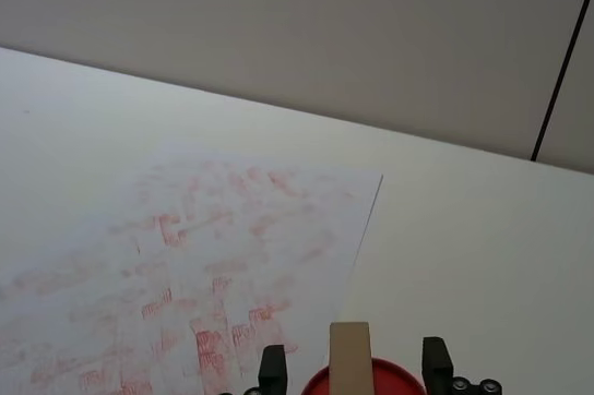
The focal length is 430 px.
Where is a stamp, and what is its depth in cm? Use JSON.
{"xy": [352, 383], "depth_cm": 15.7}
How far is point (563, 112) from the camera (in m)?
0.379
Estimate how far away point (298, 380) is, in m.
0.219
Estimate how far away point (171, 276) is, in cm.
27.2
